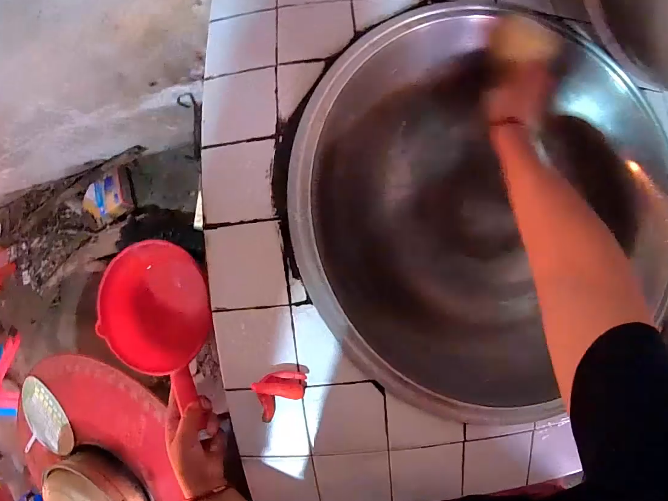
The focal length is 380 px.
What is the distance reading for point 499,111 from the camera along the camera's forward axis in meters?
0.498

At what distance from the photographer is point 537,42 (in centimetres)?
42.3

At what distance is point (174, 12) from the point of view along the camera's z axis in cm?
50.1

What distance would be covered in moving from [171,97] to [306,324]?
0.772 metres

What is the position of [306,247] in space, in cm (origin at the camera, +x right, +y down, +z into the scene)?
(-3.1, -0.3, 42.8)

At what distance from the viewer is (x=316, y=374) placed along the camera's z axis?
1.403 ft

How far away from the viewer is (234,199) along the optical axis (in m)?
0.435

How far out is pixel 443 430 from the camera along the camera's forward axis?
1.372 feet

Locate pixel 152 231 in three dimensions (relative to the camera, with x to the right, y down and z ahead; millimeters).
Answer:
(-637, -82, 1207)

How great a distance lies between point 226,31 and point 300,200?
277 millimetres

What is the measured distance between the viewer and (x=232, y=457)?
0.427 metres

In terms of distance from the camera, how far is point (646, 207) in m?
0.423

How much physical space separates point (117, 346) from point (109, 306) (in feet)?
0.193

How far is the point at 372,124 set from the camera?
0.472 meters

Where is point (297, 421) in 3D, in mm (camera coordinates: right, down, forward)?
(-49, 213, 435)
